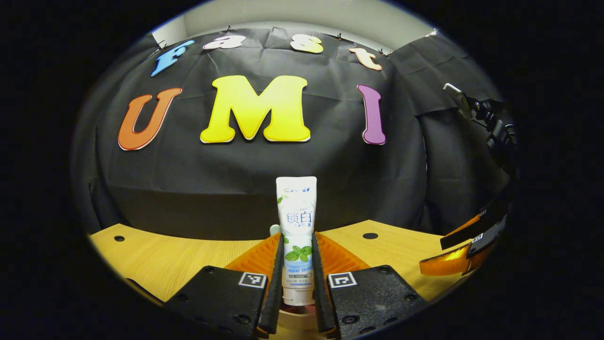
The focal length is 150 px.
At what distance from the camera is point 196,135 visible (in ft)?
1.14

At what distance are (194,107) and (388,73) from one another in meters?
1.03

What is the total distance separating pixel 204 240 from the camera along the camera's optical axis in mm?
322

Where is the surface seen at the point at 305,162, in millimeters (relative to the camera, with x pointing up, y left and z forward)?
(31, -9, 436)

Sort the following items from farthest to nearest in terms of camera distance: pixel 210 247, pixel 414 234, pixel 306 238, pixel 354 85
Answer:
1. pixel 354 85
2. pixel 414 234
3. pixel 210 247
4. pixel 306 238

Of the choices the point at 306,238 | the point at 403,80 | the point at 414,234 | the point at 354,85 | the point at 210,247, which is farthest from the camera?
the point at 403,80

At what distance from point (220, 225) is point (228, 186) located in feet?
0.41

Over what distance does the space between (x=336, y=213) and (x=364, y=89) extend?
595mm

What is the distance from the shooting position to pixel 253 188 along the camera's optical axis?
1.251 feet

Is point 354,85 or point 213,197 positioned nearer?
point 213,197

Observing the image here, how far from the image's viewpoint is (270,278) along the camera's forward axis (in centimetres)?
6.2

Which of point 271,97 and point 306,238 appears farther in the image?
point 271,97

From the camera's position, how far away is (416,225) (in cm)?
62.8

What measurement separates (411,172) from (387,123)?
300 mm

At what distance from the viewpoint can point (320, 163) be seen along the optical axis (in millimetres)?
450

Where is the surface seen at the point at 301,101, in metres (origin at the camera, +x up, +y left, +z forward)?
(0.272, 0.002, 0.453)

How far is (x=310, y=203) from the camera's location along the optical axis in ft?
0.43

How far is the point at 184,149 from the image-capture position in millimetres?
329

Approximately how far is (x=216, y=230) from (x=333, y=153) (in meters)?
0.44

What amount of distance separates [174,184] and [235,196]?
19.4 centimetres

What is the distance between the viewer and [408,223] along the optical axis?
0.61m

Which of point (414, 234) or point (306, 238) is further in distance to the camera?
point (414, 234)

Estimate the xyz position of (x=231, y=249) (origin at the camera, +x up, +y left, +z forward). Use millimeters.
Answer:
(-226, 180, 305)
